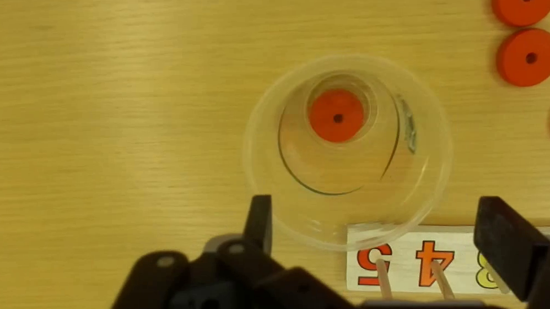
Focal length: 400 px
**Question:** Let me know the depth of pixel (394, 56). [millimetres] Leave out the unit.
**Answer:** 269

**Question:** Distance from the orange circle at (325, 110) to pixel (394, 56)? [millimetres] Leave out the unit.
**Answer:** 65

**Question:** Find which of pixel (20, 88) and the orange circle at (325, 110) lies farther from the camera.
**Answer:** pixel (20, 88)

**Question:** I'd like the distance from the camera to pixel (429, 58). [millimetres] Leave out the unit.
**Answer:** 267

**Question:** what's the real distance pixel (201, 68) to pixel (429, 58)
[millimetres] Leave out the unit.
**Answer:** 156

